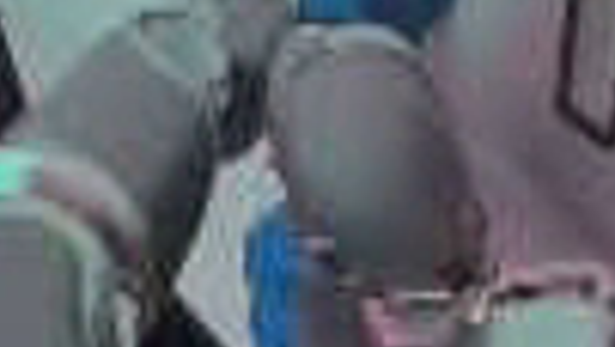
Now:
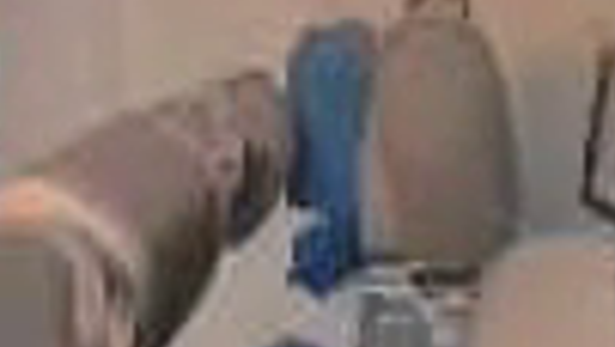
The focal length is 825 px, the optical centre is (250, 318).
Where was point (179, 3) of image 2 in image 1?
out of view
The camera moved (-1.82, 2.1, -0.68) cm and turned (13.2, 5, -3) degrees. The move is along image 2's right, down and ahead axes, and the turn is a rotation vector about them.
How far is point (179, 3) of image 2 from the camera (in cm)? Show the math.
Same point in image 1: out of view, so can't triangulate
Estimated depth ≈ 20.6 cm
